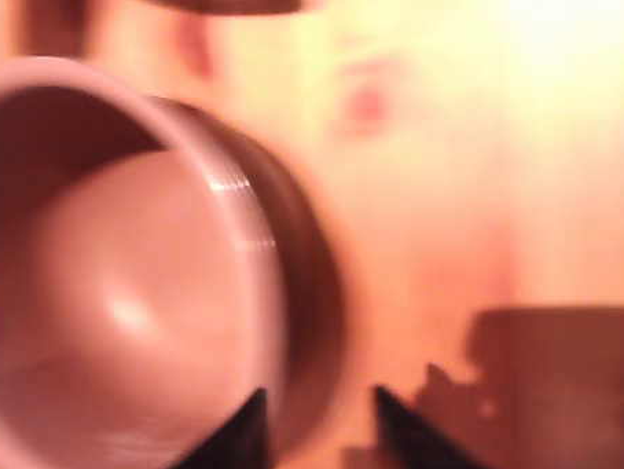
Question: 70 millimeters: is the spot at pixel (239, 438) farther than that from the camera?
Answer: Yep.

Question: How far does the camera sit from the spot at pixel (414, 427) in mm? No need to be exact. Reply in plain English.
Answer: 109 millimeters.

Question: What distance separates the spot at pixel (455, 461) from the camera in mm? No need to be exact. Reply in plain English.
Answer: That's 95 millimeters.

Question: Please compare the spot at pixel (235, 462) and the spot at pixel (620, 267) and say which is nearer to the camera. Reply in plain English.
Answer: Closer: the spot at pixel (235, 462)

